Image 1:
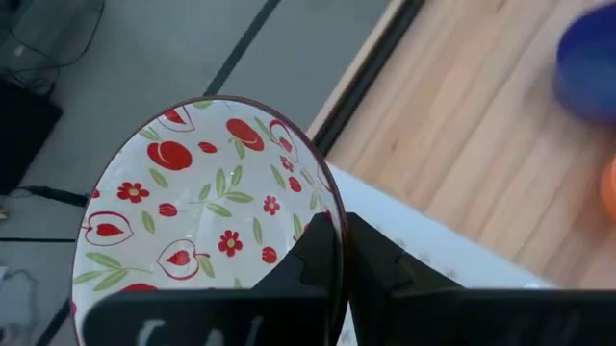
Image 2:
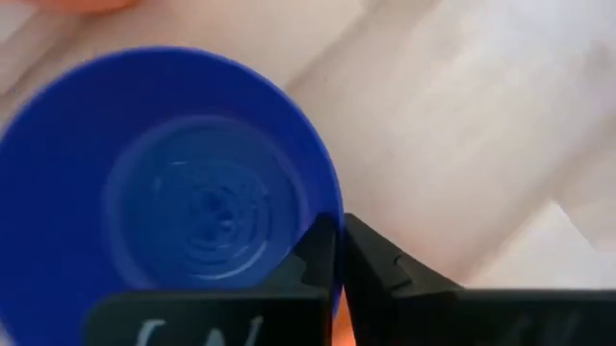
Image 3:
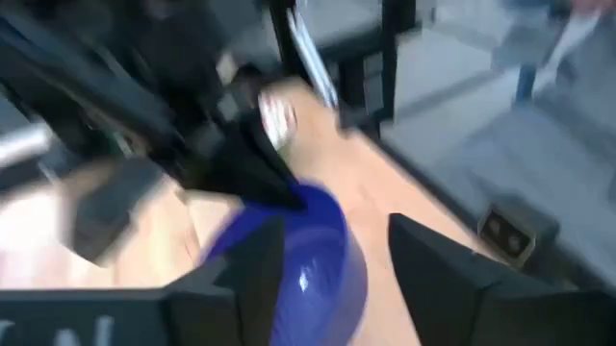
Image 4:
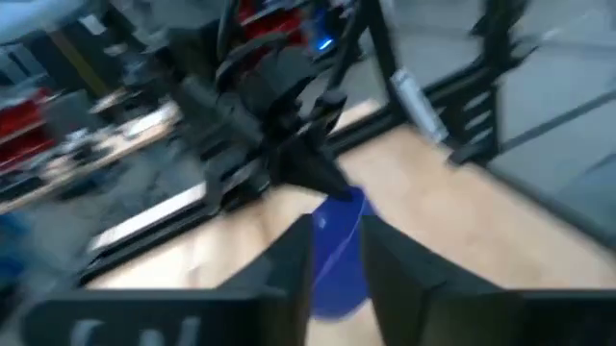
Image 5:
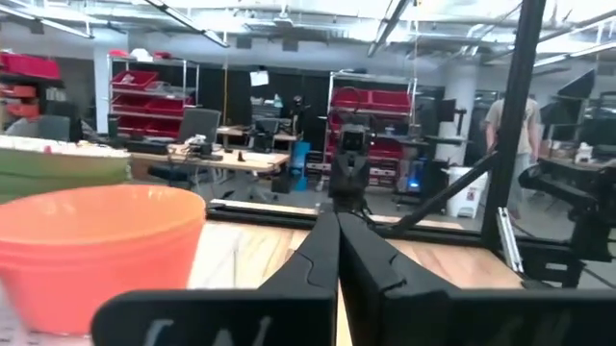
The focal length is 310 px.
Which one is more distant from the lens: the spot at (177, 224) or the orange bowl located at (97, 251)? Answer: the spot at (177, 224)
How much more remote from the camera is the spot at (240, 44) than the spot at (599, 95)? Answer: 1.119 meters
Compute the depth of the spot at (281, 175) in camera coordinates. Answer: 2.317 meters
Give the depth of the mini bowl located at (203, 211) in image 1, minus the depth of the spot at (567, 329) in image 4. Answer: 0.118 meters
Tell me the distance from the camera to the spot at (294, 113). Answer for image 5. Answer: 5.010 meters
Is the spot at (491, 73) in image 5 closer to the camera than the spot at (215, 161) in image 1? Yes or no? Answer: no
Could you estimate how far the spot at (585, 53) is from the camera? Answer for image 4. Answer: 2.212 meters
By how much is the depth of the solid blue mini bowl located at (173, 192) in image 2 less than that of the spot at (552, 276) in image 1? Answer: 0.147 meters
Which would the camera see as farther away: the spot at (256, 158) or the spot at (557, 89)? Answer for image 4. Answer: the spot at (557, 89)
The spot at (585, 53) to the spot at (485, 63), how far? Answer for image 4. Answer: 2.317 meters
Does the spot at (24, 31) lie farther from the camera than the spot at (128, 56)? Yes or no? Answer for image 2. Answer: yes
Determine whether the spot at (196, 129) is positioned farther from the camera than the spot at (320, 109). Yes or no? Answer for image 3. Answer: no
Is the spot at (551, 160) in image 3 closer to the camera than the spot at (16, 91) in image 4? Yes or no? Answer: yes
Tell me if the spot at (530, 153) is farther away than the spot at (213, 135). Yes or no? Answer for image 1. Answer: yes
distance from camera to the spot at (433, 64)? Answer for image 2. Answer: 0.151 meters
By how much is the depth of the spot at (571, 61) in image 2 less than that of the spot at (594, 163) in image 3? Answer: 0.341 meters
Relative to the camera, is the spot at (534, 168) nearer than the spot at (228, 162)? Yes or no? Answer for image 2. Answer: no
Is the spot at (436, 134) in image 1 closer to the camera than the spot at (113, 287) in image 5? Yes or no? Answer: no
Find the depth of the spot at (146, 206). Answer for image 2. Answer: 0.136 meters
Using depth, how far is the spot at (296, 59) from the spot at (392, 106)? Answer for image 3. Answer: 0.263 meters
